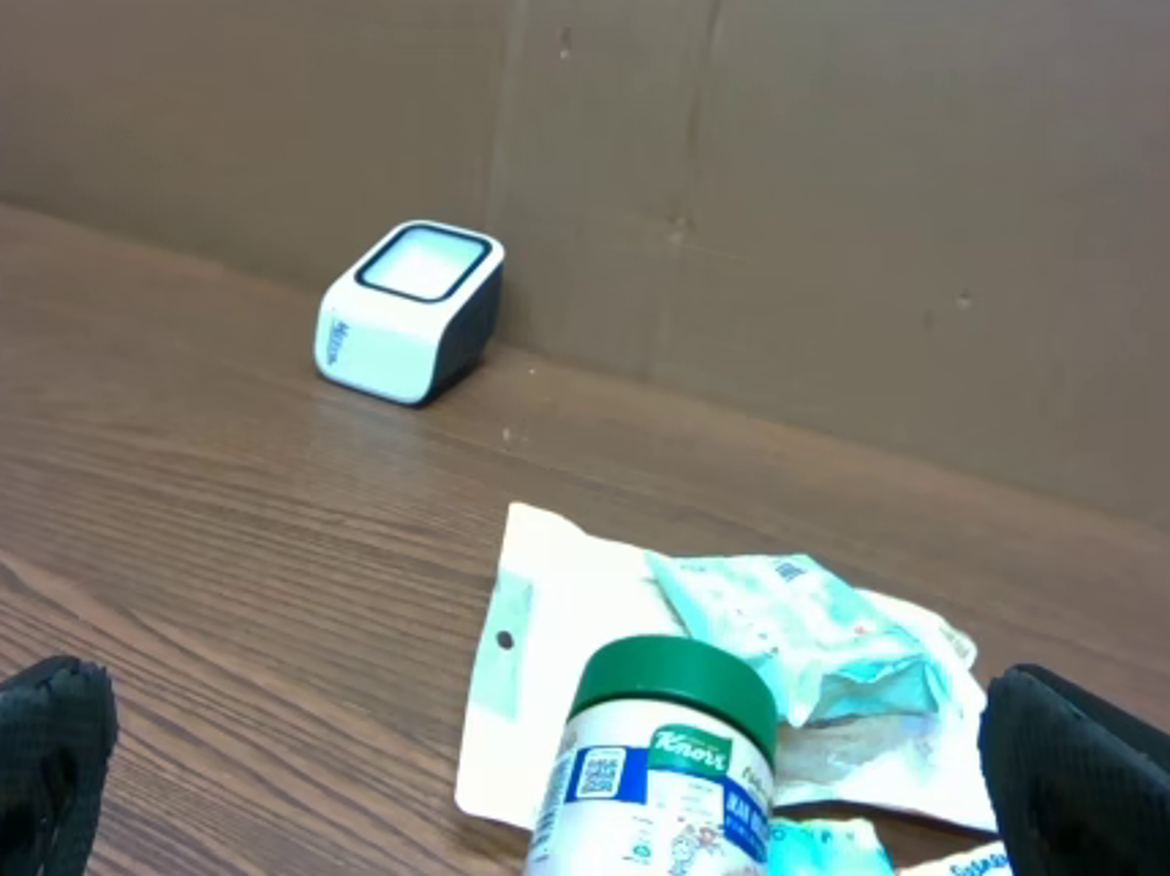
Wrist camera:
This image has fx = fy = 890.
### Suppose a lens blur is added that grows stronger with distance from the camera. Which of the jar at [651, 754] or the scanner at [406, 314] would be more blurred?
the scanner

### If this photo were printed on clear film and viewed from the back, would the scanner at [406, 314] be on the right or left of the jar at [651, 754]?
right

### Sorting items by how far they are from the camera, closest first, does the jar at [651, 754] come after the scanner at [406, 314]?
no

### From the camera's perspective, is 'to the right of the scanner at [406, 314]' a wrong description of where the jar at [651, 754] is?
no

